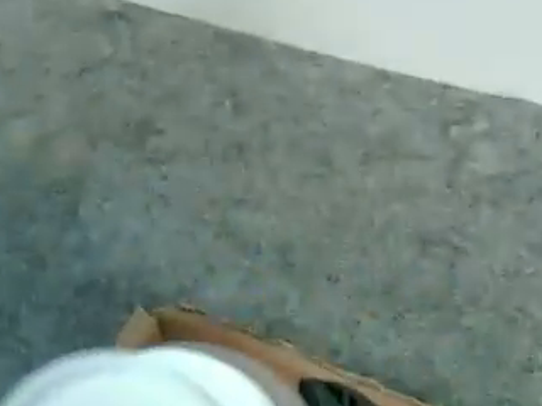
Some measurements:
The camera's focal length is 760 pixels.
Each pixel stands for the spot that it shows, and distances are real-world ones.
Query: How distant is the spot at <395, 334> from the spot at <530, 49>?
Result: 4.2 in.
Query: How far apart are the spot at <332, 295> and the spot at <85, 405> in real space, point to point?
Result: 6.4 in.
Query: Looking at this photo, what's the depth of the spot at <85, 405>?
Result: 2.9 in.
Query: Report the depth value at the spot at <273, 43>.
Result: 11.5 in.
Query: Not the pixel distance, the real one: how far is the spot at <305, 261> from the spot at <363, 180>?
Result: 1.5 in.
